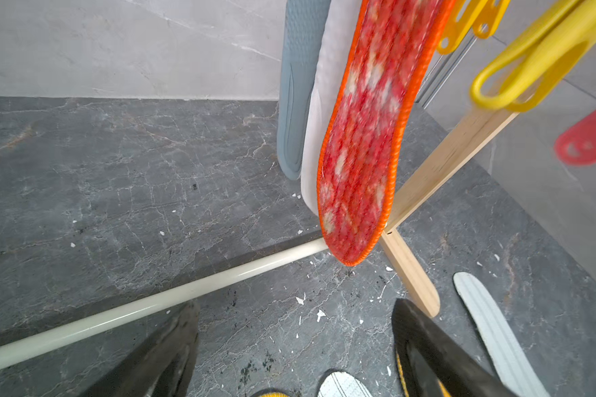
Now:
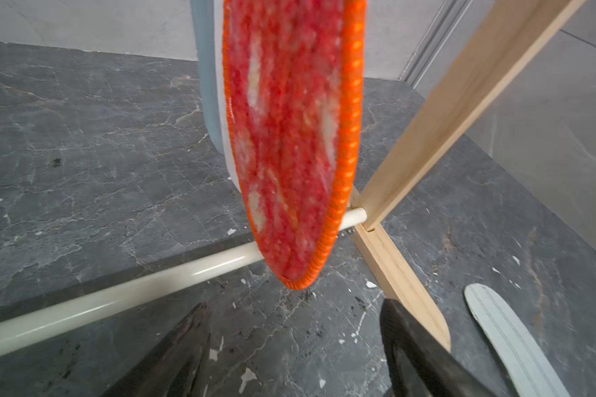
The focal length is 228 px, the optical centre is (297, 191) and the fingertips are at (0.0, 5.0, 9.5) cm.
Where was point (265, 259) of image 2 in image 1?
[330, 249]
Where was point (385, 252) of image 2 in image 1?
[399, 248]
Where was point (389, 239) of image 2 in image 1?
[401, 239]
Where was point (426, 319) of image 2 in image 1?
[424, 292]
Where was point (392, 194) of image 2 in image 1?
[406, 210]
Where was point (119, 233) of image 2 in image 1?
[238, 231]
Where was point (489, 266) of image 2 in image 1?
[475, 261]
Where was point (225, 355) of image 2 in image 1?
[307, 302]
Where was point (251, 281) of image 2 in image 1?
[316, 263]
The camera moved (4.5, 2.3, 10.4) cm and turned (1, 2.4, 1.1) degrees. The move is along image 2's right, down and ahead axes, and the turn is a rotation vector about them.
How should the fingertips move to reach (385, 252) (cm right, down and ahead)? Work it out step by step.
Same point in image 1: (399, 248)
Lens distortion: small
Without the rotation = (399, 248) rotated by (-1, -2.4, -1.1) degrees = (389, 249)
Parallax in x = 389 − 385 = 4 px, too small to triangulate
Depth by eye ≈ 19.9 cm
Right of the camera ≈ 7.7 cm
Down from the camera ≈ 5.1 cm
Offset = (right, down, depth) − fingertips = (7.7, 5.1, 19.9) − (0.0, 5.0, 9.5) = (7.7, 0.1, 10.4) cm
Between the fingers? no
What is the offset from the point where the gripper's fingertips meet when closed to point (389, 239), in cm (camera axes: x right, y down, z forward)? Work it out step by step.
Same point in image 1: (401, 239)
Lens distortion: small
Without the rotation = (401, 239) rotated by (-1, -2.4, -1.1) degrees = (391, 240)
Parallax in x = 391 − 389 = 2 px, too small to triangulate
Depth by eye ≈ 20.9 cm
Right of the camera ≈ 8.4 cm
Down from the camera ≈ 4.2 cm
Offset = (right, down, depth) − fingertips = (8.4, 4.2, 20.9) − (0.0, 5.0, 9.5) = (8.4, -0.8, 11.4) cm
Between the fingers? no
